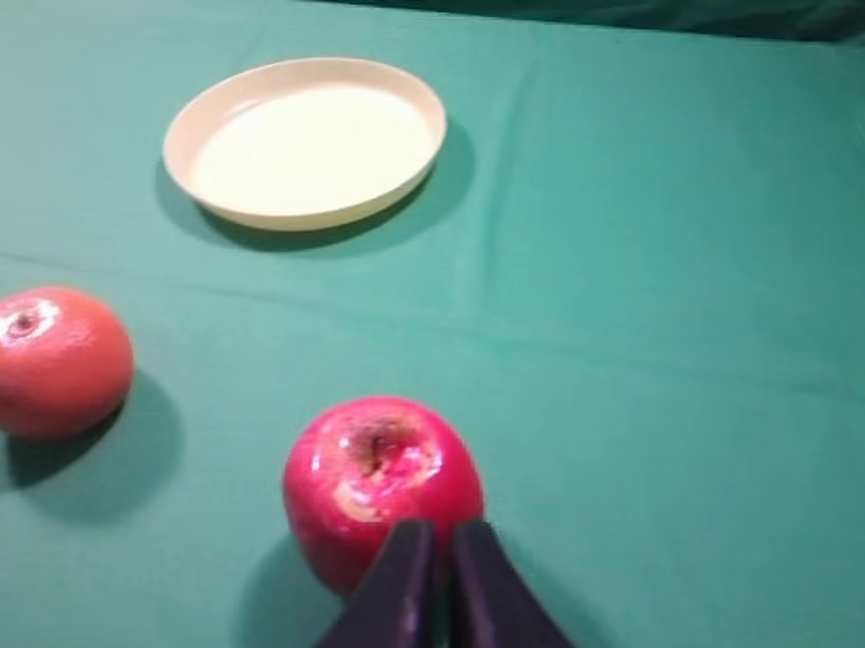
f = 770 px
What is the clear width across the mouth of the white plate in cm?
18.2

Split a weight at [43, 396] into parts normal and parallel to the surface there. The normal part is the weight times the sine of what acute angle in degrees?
32

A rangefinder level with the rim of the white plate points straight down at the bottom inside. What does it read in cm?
1.9

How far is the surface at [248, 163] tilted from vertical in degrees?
88

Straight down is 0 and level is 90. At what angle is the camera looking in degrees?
43

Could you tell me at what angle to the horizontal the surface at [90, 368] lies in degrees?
61

